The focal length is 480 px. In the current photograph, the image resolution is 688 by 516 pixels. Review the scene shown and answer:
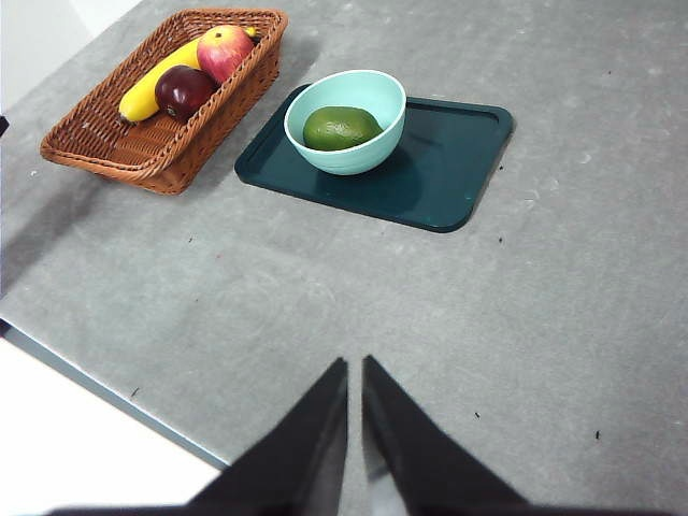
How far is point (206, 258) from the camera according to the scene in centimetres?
47.2

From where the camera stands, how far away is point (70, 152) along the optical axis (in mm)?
565

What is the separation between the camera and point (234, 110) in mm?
571

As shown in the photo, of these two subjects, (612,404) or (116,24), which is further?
(116,24)

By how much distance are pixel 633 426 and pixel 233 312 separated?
1.021 feet

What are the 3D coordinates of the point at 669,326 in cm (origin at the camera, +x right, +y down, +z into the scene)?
(21.9, 4.8, 33.7)

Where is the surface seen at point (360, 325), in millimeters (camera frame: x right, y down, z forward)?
(7, 56, 392)

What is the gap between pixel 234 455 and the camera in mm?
352

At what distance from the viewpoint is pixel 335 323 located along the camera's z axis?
1.305 feet

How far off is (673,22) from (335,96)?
37.5 centimetres

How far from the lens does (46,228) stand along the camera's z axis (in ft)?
1.82

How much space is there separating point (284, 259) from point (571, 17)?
0.44 metres

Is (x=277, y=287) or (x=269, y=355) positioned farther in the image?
(x=277, y=287)

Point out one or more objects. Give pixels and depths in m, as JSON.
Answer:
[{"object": "pale green bowl", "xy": [345, 160], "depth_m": 0.443}, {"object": "grey desk", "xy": [515, 323], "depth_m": 0.364}, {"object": "avocado", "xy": [341, 127], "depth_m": 0.462}, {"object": "dark tray", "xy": [453, 171], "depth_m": 0.463}]

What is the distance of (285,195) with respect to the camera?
50.1cm

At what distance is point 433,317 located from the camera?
1.252 ft

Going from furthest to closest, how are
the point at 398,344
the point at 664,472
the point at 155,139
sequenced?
1. the point at 155,139
2. the point at 398,344
3. the point at 664,472

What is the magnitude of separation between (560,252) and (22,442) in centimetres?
46.8
